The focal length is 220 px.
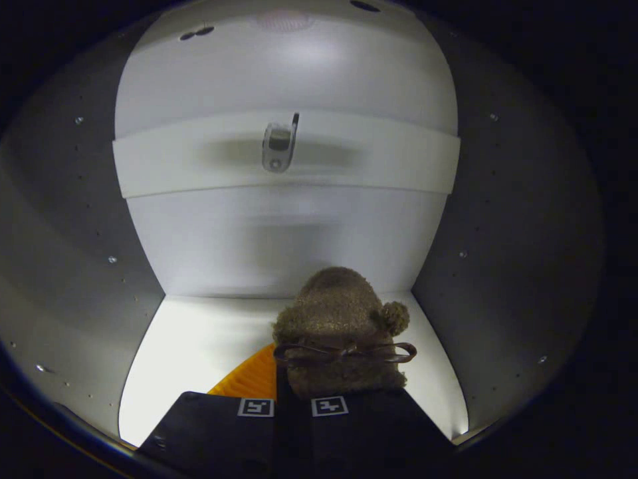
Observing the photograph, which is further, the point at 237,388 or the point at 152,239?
the point at 152,239

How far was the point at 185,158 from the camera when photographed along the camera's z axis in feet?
0.477

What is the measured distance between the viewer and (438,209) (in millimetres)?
205

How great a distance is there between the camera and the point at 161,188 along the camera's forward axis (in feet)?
0.510

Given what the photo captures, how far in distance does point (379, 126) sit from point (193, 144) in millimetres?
154

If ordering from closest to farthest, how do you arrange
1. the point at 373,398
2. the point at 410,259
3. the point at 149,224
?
the point at 373,398 → the point at 149,224 → the point at 410,259

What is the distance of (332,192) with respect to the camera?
18.3cm

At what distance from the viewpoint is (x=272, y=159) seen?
0.160m

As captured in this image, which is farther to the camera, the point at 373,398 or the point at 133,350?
the point at 133,350

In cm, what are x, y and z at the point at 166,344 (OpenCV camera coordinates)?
(-16.3, 13.1, 16.7)

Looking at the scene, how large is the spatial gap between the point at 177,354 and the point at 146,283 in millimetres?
104

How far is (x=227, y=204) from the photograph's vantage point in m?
0.176

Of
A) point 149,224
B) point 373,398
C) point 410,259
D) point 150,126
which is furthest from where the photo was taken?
point 410,259

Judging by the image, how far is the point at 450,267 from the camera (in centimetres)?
20.1

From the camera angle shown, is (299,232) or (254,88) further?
(299,232)

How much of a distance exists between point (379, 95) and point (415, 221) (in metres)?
0.144

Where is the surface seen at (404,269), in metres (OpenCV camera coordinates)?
(0.105, 0.040, 0.250)

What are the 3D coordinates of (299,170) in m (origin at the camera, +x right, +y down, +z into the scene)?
(-0.015, -0.064, 0.168)

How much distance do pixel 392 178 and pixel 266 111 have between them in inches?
4.87

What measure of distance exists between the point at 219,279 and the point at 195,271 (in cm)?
3.1

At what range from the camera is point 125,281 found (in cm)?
15.4

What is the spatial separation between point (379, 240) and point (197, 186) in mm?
183

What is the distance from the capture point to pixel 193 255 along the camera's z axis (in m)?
0.203
